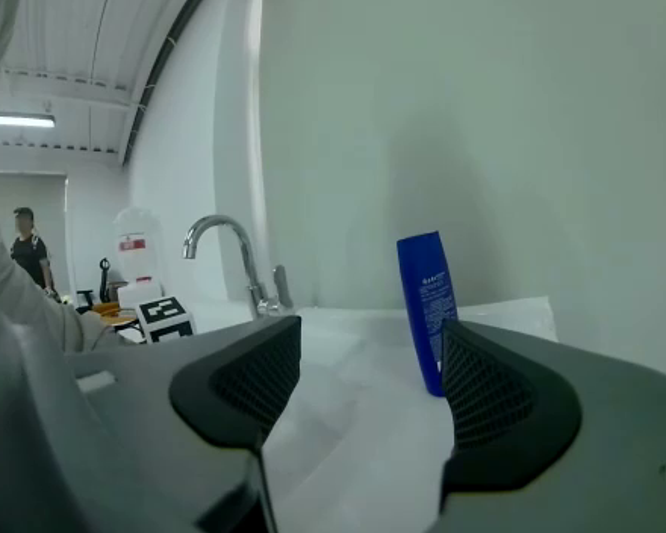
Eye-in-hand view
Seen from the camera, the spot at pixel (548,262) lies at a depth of 0.32 m.
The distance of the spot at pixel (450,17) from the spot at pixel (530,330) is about 0.65 m.
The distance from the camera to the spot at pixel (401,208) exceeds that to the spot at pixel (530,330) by 0.24 m.
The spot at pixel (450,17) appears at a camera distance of 0.28 m.
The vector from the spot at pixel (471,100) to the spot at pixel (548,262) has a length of 0.36 m.
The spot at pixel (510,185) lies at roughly 0.33 m from the camera.
